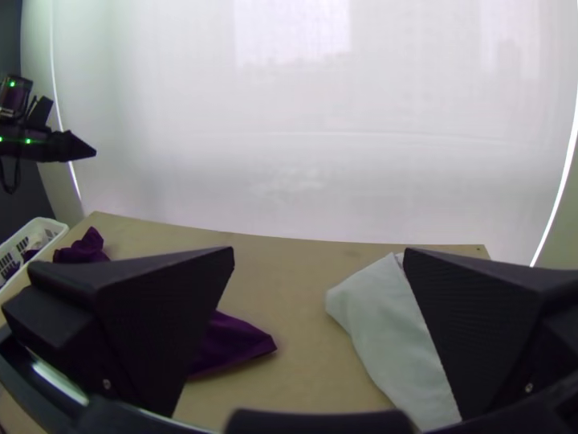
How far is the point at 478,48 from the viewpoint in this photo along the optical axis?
1.337 ft

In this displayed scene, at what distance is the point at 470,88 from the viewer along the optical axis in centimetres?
46.1

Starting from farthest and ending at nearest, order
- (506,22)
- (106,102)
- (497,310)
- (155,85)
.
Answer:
(106,102) → (155,85) → (506,22) → (497,310)

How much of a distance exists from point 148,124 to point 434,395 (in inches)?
36.16

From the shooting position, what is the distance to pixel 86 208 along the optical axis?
108.7 centimetres

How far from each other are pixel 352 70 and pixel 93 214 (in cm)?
96.0

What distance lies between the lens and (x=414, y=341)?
0.32m

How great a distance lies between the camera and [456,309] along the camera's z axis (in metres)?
0.07

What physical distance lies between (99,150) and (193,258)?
42.42 inches

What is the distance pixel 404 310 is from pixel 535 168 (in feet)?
1.81

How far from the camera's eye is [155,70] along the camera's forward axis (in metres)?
0.64

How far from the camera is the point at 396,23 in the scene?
0.44 meters

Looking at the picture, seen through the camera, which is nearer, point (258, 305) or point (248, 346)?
point (248, 346)

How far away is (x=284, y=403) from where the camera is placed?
0.31m

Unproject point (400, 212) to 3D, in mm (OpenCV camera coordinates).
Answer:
(283, -7, 666)

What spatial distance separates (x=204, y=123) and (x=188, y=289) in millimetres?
691

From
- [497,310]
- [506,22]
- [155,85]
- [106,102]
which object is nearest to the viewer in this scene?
[497,310]

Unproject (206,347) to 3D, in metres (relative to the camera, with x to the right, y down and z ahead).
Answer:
(-0.124, 0.193, 0.361)

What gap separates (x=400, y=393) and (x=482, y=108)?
59.1cm

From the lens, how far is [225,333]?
0.38m

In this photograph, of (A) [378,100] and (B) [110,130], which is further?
(B) [110,130]

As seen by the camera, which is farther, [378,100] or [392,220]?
[392,220]

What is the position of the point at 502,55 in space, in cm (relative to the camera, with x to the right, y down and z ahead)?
(47.0, -34.9, 39.2)
